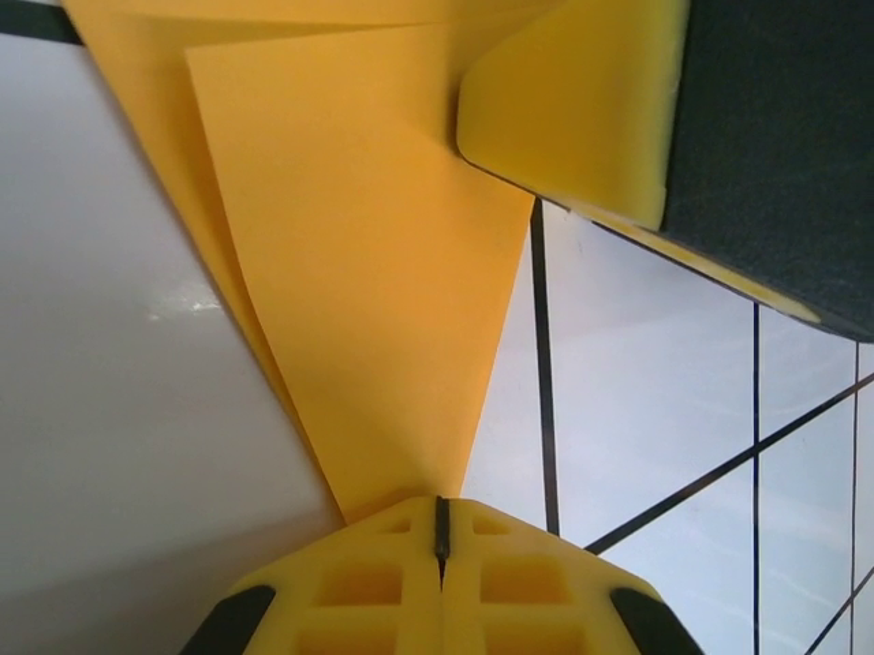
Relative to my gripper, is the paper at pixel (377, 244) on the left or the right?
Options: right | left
left
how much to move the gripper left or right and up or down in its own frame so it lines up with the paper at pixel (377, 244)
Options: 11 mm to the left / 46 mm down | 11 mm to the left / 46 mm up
11 mm to the left / 46 mm up
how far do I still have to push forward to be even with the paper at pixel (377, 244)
14 mm
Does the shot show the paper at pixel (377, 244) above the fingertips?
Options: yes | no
yes
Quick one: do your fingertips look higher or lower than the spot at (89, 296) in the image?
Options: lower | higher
lower
